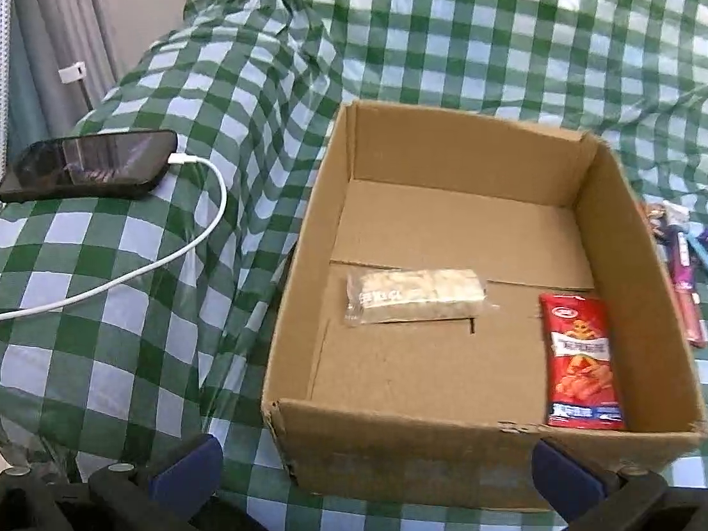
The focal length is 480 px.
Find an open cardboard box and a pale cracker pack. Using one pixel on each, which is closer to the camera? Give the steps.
Open cardboard box: pixel (465, 454), depth ≈ 26.2 cm
Pale cracker pack: pixel (417, 295), depth ≈ 38.6 cm
Comparison: 26.2 < 38.6
Closer: open cardboard box
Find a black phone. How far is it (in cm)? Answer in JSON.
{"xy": [87, 164], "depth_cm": 30.6}
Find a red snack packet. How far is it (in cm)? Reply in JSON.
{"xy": [580, 359], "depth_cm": 36.9}
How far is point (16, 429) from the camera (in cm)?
21.5
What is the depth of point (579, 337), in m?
0.384
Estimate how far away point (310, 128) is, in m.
0.597
